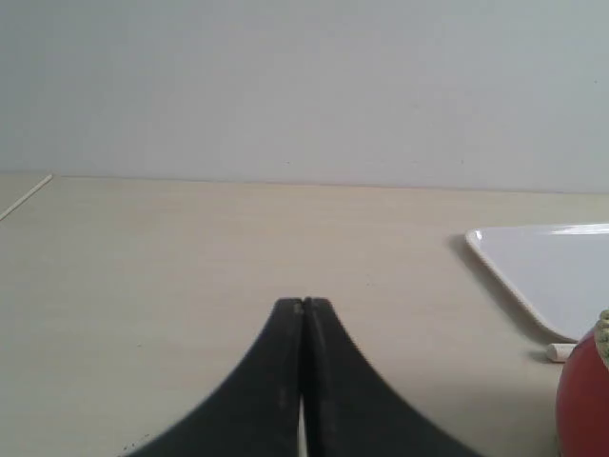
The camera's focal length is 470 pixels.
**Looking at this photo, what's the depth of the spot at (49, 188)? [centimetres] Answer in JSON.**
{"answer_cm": 66.4}

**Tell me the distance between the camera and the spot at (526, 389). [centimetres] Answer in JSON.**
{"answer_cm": 36.6}

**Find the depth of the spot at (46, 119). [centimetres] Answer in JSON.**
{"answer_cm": 66.1}

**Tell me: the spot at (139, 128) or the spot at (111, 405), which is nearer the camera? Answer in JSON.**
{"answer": "spot at (111, 405)"}

